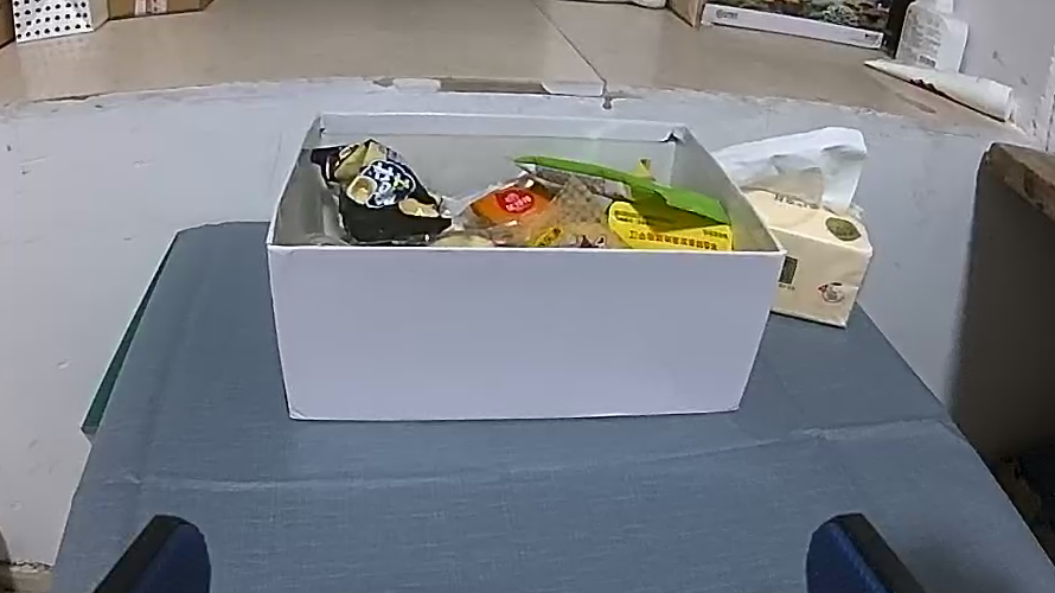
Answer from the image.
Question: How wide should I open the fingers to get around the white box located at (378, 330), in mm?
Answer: In reality, the white box located at (378, 330) is 279 mm wide.

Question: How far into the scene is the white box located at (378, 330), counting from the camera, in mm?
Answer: The white box located at (378, 330) has a depth from the camera of 389 mm.

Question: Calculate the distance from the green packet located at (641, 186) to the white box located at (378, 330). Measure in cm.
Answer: The white box located at (378, 330) lies at a distance from the green packet located at (641, 186) of about 18.8 cm.

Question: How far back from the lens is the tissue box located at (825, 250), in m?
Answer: The estimated depth of the tissue box located at (825, 250) from the camera is 0.514 m.

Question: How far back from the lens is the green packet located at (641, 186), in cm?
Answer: From the lens, the green packet located at (641, 186) is about 45.2 cm away.

